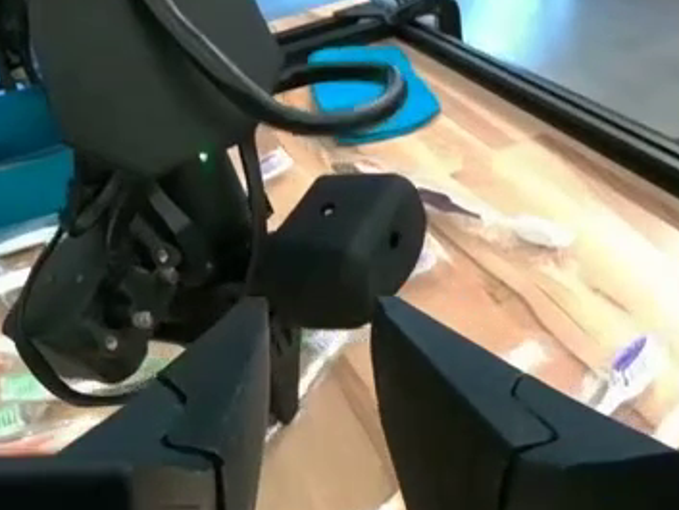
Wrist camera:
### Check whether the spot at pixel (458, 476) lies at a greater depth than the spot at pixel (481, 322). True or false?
False

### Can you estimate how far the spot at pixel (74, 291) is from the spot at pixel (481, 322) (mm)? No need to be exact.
Around 217 mm

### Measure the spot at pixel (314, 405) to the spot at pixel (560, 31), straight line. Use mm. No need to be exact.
Around 2807 mm

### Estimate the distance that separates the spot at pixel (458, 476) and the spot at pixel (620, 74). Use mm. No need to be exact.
Around 2579 mm

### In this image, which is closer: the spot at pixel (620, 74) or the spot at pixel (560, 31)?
The spot at pixel (620, 74)

